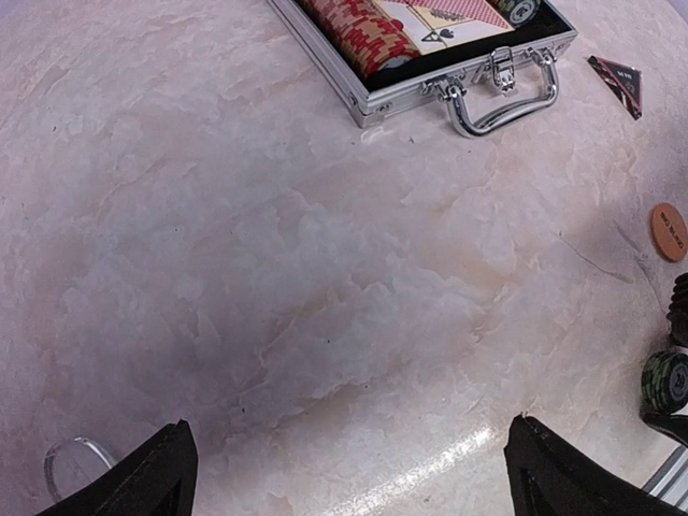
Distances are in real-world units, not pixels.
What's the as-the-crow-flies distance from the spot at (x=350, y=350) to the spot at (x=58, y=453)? Around 201 mm, point to point.
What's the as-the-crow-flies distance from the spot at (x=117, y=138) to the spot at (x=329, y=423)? Around 227 mm, point to point.
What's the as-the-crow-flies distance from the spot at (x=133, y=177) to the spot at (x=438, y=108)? Around 205 mm, point to point.
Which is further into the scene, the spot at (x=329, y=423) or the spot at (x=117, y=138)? Probably the spot at (x=117, y=138).
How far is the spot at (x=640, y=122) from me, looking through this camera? Somewhere near 251 mm.
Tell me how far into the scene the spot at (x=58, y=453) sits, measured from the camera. I'd estimate 170 mm.
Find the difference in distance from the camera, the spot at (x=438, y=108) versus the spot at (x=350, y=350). It's 39 mm farther away.
